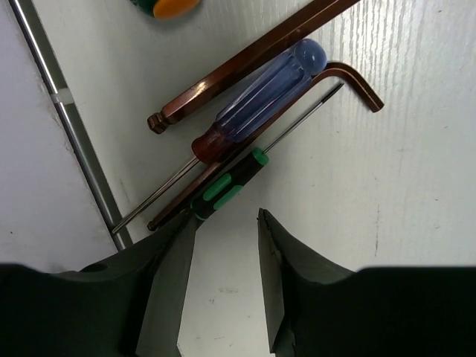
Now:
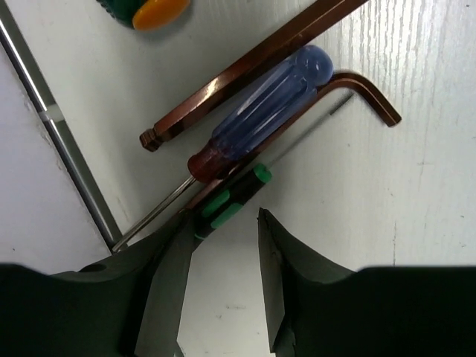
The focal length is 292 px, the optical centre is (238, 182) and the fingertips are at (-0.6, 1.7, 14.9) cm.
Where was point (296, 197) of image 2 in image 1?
[290, 180]
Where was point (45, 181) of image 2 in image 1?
[51, 162]
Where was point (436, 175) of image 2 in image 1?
[413, 161]
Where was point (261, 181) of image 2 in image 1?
[260, 163]
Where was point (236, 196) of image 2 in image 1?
[236, 178]
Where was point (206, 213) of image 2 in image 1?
[207, 196]
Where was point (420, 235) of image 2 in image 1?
[400, 217]
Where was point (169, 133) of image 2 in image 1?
[176, 116]
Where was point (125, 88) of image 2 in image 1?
[136, 74]
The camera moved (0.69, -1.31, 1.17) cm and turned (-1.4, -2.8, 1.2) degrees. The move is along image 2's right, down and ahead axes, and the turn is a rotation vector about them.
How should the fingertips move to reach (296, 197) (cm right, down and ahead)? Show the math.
Same point in image 1: (290, 180)
Lens distortion: small
Without the rotation = (290, 180) rotated by (1.4, 2.8, -1.2) degrees = (305, 172)
Disparity in y = 172 - 197 = -25 px
Pixels from centre = 172 - 182 = -10 px
Depth = (focal length * move down - pixels from centre * move ahead) / disparity = (292 * (-1.31) - (-10) * 1.17) / (-25) = (-382.52 - (-11.7)) / (-25) = -370.82 / (-25) = 14.8 cm
Right of the camera = (x - centre x) * depth / focal length = (296 - 238) * 14.8 / 292 = 2.9 cm
Down from the camera = (y - centre y) * depth / focal length = (197 - 182) * 14.8 / 292 = 0.8 cm
Offset = (right, down, depth) - fingertips = (2.9, 0.8, 14.8) - (-0.6, 1.7, 14.9) = (3.5, -0.9, -0.1) cm
Between the fingers? maybe
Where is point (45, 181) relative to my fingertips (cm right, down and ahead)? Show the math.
Same point in image 1: (51, 162)
Lens distortion: small
Without the rotation = (51, 162) rotated by (1.4, 2.8, -1.2) degrees = (70, 159)
Disparity in x = 70 - 45 = 25 px
Pixels from centre = 70 - 238 = -168 px
Depth = (focal length * move right - pixels from centre * move ahead) / disparity = (292 * 0.69 - (-168) * 1.17) / 25 = (201.48 - (-196.56)) / 25 = 398.04 / 25 = 15.9 cm
Right of the camera = (x - centre x) * depth / focal length = (45 - 238) * 15.9 / 292 = -10.5 cm
Down from the camera = (y - centre y) * depth / focal length = (181 - 182) * 15.9 / 292 = -0.1 cm
Offset = (right, down, depth) - fingertips = (-10.5, -0.1, 15.9) - (-0.6, 1.7, 14.9) = (-9.9, -1.8, 1.0) cm
Between the fingers? no
